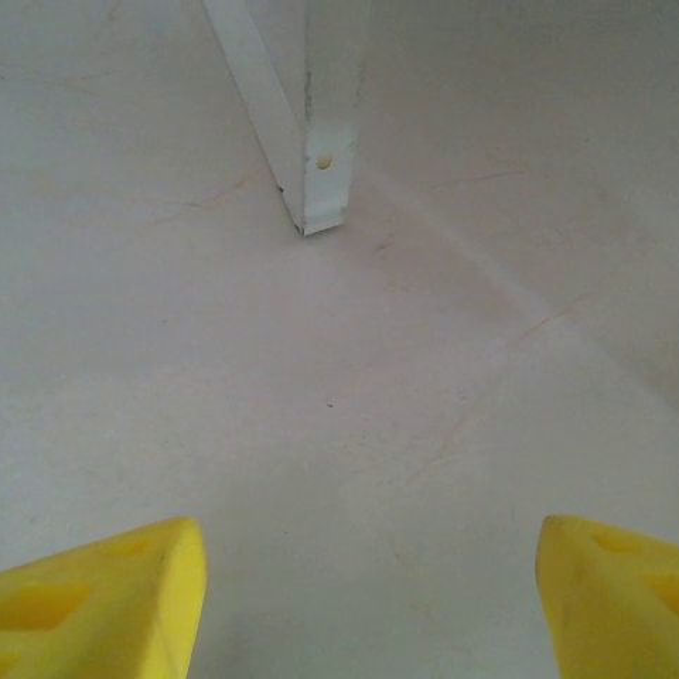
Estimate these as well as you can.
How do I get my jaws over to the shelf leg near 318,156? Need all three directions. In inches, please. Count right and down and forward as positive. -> [-0.4, -2.2, 2.0]
